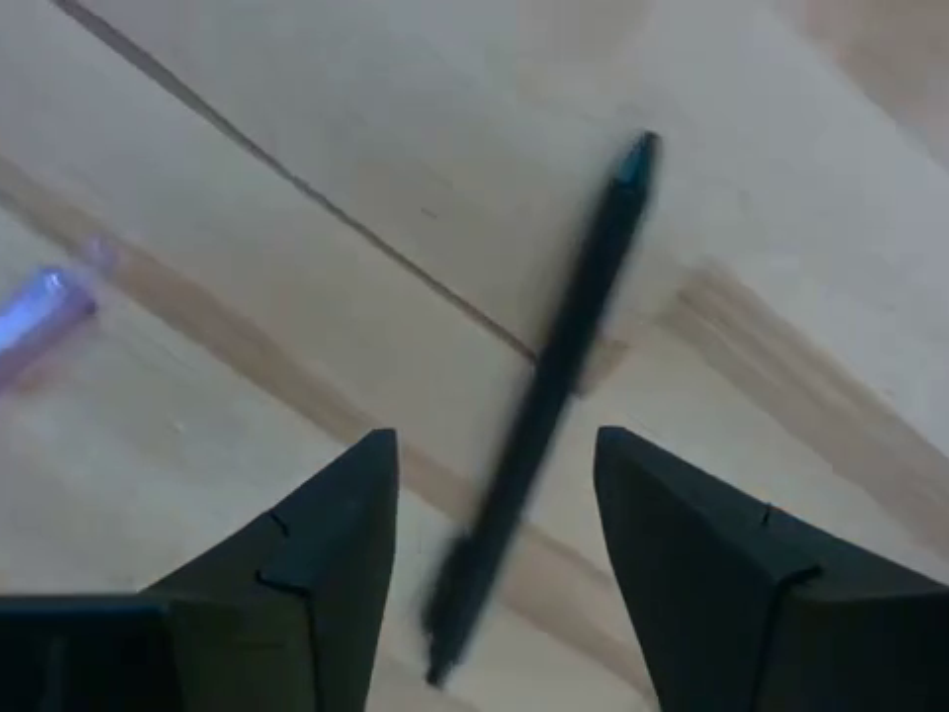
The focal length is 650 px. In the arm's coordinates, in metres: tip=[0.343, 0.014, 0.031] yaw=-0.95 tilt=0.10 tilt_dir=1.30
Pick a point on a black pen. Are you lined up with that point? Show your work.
Black pen: at (542, 398)
Spot straight below the gripper: (505, 380)
Error right in the picture ≈ 0.009 m
Error up in the picture ≈ -0.004 m
Picture right, in the arm's axes = (cos(yaw), sin(yaw)) = (cos(-0.95), sin(-0.95)) = (0.582, -0.813)
Picture up, in the arm's axes = (-sin(yaw), cos(yaw)) = (0.813, 0.582)
Move = error right × picture right + error up × picture up = 0.009 × (0.582, -0.813) + (-0.004) × (0.813, 0.582) = (0.002, -0.010) m
Goal = tip + move = (0.343, 0.014) + (0.002, -0.010) = (0.345, 0.004) m
Distance to move = √(0.002² + (-0.010)²) = 0.010 m
Lined up (within 0.02 m)? 0.010 < 0.02, so yes
